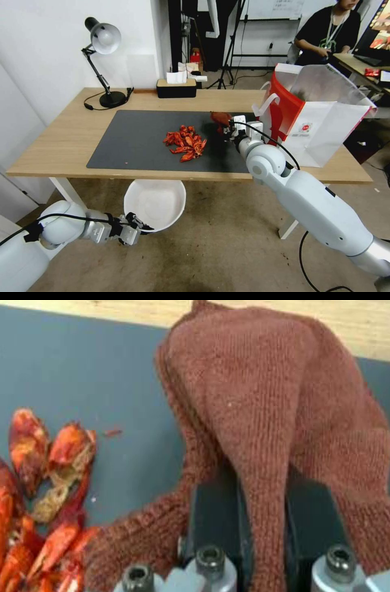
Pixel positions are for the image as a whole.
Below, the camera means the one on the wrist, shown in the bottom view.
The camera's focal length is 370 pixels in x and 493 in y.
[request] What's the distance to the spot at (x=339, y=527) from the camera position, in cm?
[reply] 9.8 cm
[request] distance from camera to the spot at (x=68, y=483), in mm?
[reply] 257 mm
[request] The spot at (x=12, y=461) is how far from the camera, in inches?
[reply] 10.3 in
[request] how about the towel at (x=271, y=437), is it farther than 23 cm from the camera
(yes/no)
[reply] No
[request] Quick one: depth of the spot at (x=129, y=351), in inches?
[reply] 14.6 in
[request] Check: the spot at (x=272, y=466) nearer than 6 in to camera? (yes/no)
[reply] Yes
